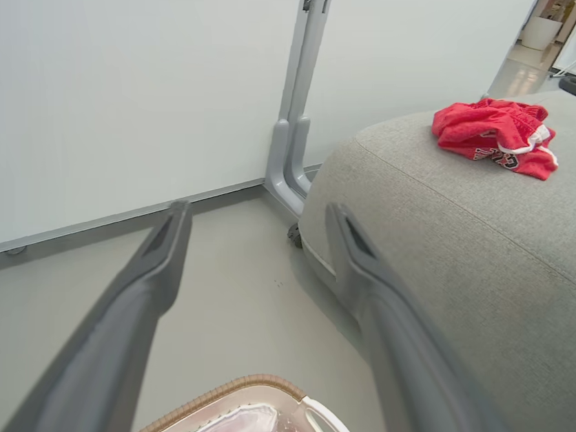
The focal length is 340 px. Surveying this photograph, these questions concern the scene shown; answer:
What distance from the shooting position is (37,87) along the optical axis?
42.5 centimetres

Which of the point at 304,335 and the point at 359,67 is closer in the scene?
the point at 304,335

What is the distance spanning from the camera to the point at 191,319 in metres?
0.593

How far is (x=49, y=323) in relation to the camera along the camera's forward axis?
0.518m

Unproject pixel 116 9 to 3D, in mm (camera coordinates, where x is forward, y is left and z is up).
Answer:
(433, 244, 296)

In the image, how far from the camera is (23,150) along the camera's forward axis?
1.511ft

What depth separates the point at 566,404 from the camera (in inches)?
14.86

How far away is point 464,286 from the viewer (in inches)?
16.88

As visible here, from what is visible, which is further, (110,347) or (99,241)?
(99,241)

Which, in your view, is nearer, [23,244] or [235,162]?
[23,244]

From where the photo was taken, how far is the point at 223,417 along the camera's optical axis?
40.1 centimetres

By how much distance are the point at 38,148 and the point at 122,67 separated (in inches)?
7.24

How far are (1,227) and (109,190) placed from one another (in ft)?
0.601

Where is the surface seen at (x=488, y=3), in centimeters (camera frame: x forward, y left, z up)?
(100.2, -59.3, 62.9)

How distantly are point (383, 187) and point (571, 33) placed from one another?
4.181 metres

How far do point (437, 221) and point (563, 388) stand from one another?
211mm

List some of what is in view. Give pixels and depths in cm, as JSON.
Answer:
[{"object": "seat", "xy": [530, 268], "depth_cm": 39.5}, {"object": "shorts", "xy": [497, 132], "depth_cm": 44.9}]

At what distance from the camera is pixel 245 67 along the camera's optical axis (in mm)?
626
